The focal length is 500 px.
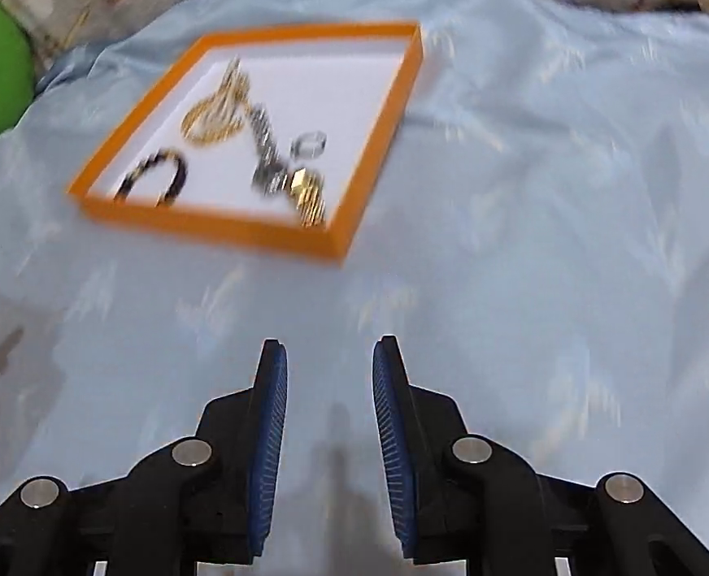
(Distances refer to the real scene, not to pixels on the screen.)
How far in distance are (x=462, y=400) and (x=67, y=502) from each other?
166 millimetres

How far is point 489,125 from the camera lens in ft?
1.038

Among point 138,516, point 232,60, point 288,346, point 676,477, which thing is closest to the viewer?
point 138,516

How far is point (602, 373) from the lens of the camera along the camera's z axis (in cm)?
20.0

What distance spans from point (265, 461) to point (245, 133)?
0.311 metres

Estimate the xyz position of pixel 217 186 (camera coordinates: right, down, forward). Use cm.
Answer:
(-9.1, -6.7, 32.3)

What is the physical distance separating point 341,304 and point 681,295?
0.572 feet

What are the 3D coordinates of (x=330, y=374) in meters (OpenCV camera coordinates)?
(-0.010, 0.039, 0.222)

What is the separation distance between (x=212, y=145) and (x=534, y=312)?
0.254 m

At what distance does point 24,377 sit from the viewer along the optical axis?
0.774 ft

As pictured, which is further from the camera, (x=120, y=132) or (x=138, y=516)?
(x=120, y=132)

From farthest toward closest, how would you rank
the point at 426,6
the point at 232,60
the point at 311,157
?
1. the point at 232,60
2. the point at 426,6
3. the point at 311,157

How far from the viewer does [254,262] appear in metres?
0.275

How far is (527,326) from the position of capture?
22.2 centimetres

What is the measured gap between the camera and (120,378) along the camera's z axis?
0.231m

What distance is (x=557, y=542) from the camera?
7.0cm

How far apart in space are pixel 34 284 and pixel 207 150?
0.521 ft

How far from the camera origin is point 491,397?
0.664 ft

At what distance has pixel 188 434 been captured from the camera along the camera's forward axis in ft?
0.684

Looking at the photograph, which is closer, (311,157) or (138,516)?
(138,516)

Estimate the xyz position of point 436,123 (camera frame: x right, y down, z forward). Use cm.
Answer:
(5.7, -11.2, 33.2)

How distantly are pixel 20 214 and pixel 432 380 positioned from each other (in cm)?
34.6
